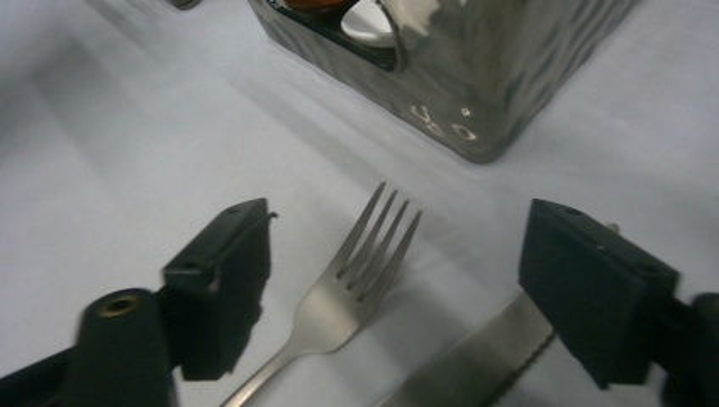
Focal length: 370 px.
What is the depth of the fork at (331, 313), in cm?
14.0
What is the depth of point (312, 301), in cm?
13.3
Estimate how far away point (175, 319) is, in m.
0.064
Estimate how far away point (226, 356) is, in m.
0.069
